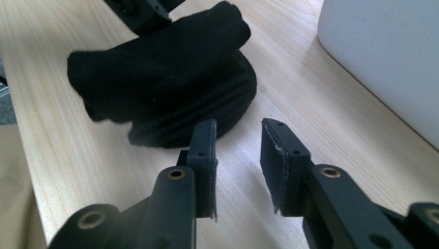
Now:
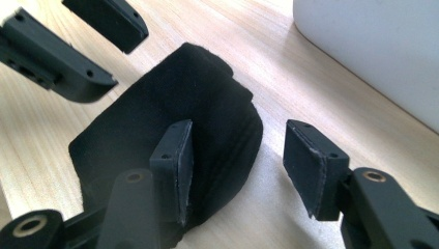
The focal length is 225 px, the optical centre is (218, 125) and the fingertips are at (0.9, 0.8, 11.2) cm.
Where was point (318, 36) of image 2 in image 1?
[340, 52]
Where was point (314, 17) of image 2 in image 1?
[338, 33]
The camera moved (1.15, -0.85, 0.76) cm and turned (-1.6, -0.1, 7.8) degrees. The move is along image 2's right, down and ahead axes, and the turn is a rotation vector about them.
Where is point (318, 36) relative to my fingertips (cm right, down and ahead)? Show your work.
In image 1: (340, 52)
Lens distortion: small, but the shift is too small to rely on once the turn is undone
Depth ~ 14.3 cm
Right of the camera = (x - centre x) * depth / focal length = (318 - 218) * 14.3 / 225 = 6.4 cm
Down from the camera = (y - centre y) * depth / focal length = (36 - 125) * 14.3 / 225 = -5.7 cm
Offset = (right, down, depth) - fingertips = (6.4, -5.7, 14.3) - (0.9, 0.8, 11.2) = (5.5, -6.5, 3.1) cm
Between the fingers? no
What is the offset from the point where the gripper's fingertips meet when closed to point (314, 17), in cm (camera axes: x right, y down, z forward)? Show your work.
In image 1: (338, 33)
Lens distortion: small, but the shift is too small to rely on once the turn is undone
Depth ~ 13.6 cm
Right of the camera = (x - centre x) * depth / focal length = (314 - 218) * 13.6 / 225 = 5.8 cm
Down from the camera = (y - centre y) * depth / focal length = (17 - 125) * 13.6 / 225 = -6.5 cm
Offset = (right, down, depth) - fingertips = (5.8, -6.5, 13.6) - (0.9, 0.8, 11.2) = (4.9, -7.3, 2.4) cm
Between the fingers? no
